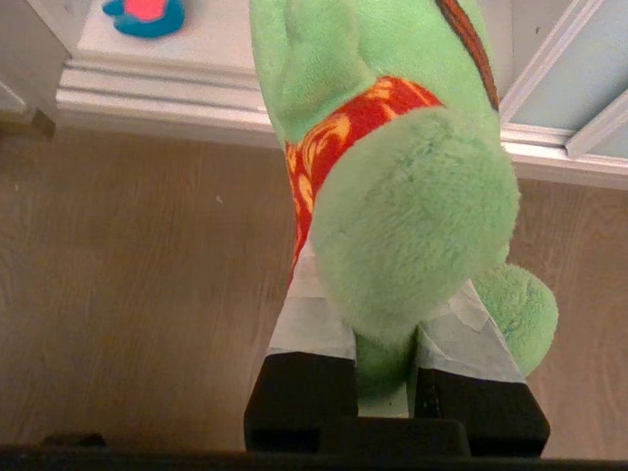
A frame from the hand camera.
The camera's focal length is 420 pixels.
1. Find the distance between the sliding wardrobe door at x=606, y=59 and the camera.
53.3 cm
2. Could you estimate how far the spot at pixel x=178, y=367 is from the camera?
68.4 cm
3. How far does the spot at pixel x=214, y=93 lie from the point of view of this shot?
73.5 cm
